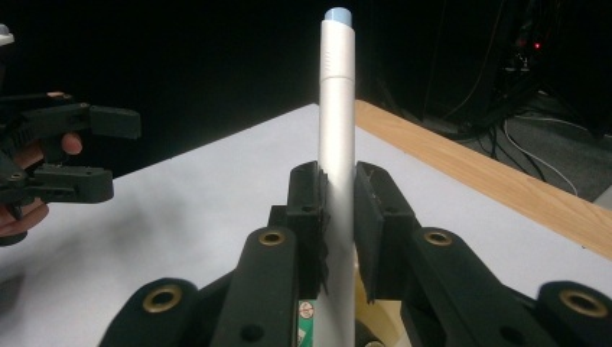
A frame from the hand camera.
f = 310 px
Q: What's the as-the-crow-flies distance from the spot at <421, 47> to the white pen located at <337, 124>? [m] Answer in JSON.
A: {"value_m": 1.457}
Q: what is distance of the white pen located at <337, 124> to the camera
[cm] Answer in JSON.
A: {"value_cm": 10.0}
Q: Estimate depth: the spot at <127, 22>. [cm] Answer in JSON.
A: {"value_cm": 59.3}
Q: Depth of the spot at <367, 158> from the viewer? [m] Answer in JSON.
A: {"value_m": 0.405}
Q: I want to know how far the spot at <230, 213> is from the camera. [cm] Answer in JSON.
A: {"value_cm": 34.3}
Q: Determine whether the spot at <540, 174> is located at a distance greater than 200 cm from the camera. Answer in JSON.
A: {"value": false}
